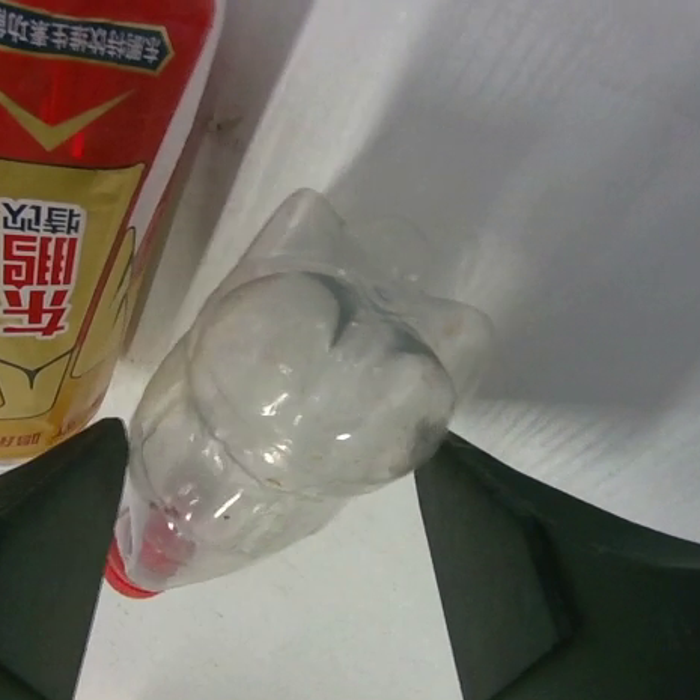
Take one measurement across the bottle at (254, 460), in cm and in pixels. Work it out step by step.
True size ≈ 12.2 cm
Edge pixels: (152, 593), (422, 245)
Apparent size = √((422 − 152)² + (593 − 245)²) = 440 px
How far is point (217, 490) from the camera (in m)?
0.13
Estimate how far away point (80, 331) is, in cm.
14.3
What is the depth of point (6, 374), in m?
0.14
